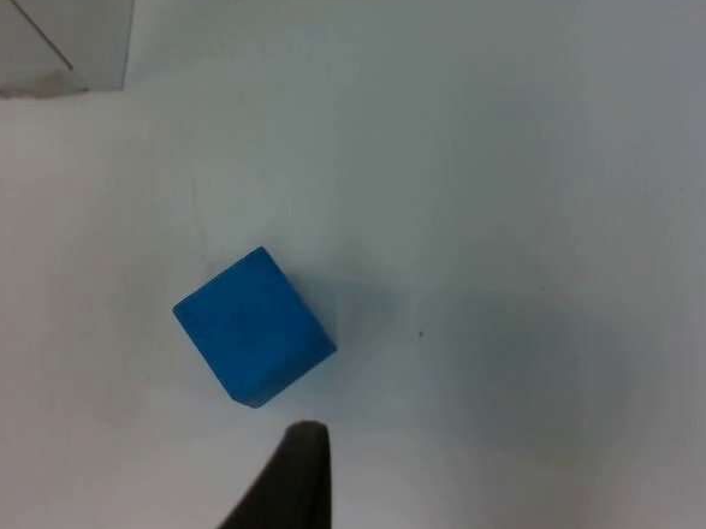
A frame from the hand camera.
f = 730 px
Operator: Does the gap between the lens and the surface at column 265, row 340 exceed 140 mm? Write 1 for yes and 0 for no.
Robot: 1
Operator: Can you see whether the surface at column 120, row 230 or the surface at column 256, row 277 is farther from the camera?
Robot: The surface at column 120, row 230 is farther.
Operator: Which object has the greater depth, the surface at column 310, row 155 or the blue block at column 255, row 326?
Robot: The surface at column 310, row 155 is further away.
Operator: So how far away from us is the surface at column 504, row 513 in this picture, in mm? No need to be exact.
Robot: Around 330 mm.
